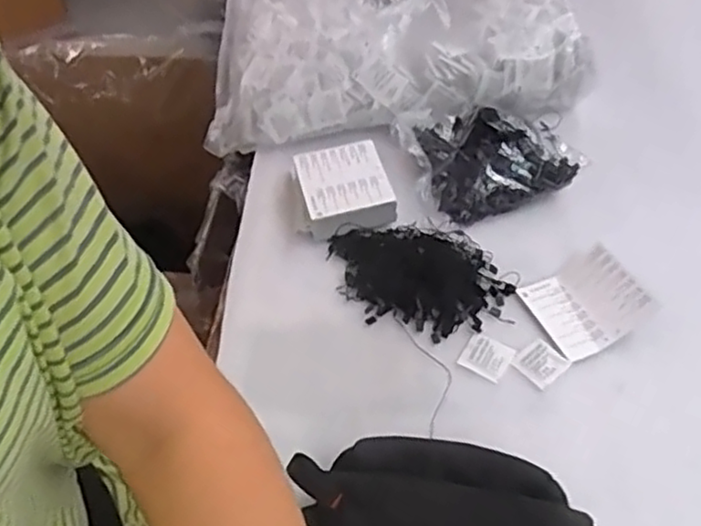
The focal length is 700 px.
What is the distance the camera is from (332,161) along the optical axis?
30.33 inches

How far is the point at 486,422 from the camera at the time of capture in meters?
0.599

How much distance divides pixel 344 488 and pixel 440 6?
615 mm

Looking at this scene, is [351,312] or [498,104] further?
[498,104]

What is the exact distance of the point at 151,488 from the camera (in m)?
0.313

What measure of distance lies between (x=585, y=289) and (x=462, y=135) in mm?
211

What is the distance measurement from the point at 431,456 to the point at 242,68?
0.558m

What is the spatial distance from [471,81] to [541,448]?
43.2cm

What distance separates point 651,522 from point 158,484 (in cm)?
41.4

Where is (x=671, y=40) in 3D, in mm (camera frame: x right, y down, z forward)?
(548, -380, 1189)

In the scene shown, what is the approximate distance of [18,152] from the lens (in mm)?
244

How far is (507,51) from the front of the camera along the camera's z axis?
79.0cm

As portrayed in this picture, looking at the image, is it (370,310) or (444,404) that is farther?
(370,310)

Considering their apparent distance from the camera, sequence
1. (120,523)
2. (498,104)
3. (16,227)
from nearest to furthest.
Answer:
1. (16,227)
2. (120,523)
3. (498,104)

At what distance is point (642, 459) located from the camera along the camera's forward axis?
568mm

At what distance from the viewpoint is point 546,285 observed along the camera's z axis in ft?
2.241

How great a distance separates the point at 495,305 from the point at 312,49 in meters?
0.386

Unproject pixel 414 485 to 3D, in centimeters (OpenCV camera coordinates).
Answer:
(4.7, 16.3, 51.0)

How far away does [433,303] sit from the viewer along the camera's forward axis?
66.8cm

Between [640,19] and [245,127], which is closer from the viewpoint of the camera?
[245,127]

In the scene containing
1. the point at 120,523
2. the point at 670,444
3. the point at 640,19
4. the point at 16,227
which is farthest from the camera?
the point at 640,19

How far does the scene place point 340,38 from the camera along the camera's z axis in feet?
2.746

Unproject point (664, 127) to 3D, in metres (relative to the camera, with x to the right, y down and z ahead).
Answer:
(0.586, -0.254, 1.301)
